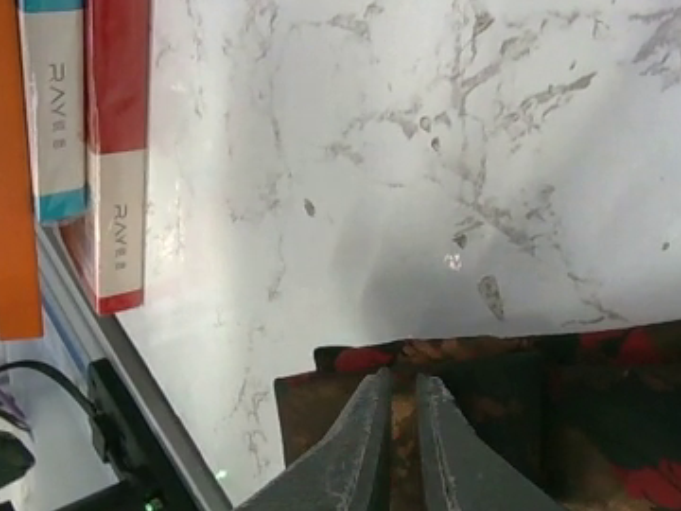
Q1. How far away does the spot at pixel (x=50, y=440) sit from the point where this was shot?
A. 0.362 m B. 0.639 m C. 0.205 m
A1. B

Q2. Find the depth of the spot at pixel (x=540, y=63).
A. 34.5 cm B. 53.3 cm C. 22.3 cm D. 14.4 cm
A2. D

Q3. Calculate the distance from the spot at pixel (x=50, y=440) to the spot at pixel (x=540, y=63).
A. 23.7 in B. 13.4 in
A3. A

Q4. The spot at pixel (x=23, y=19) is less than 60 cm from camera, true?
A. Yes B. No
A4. A

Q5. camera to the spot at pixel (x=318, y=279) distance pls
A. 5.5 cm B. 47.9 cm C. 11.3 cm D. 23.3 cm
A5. D

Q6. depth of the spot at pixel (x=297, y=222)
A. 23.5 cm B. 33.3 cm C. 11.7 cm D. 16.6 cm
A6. A

